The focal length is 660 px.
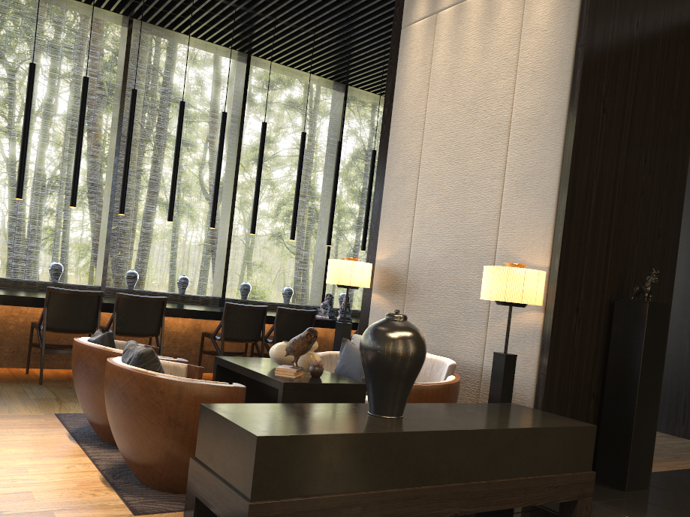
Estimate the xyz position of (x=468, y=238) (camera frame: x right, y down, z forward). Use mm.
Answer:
(899, -140, 4865)

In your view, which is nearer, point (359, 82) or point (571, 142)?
point (571, 142)

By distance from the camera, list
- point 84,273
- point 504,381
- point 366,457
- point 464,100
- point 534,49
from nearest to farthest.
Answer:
point 366,457, point 504,381, point 534,49, point 464,100, point 84,273

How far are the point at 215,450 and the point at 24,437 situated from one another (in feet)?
6.08

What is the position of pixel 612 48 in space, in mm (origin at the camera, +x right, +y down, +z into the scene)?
(1703, -1335, 4320)

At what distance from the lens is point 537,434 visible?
10.3 feet

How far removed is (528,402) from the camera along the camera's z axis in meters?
4.20

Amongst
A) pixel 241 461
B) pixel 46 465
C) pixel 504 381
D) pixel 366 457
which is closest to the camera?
pixel 241 461

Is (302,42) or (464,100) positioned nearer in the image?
(464,100)

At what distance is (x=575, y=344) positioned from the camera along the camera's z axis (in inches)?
166

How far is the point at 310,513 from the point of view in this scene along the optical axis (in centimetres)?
246

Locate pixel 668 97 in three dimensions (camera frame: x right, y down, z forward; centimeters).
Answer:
(224, -111, 467)

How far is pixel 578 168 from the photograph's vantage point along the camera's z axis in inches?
165

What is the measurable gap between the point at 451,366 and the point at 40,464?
2.50 meters

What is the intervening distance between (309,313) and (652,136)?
3.70 metres

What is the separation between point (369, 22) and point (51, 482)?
19.0ft

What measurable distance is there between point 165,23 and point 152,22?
0.16m

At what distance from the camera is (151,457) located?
3.11m

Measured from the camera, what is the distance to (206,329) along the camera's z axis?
7.21 m

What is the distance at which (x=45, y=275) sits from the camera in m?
19.4

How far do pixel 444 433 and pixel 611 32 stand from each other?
2.93 metres

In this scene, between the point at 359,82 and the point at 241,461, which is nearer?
the point at 241,461

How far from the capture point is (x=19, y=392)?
16.9 ft
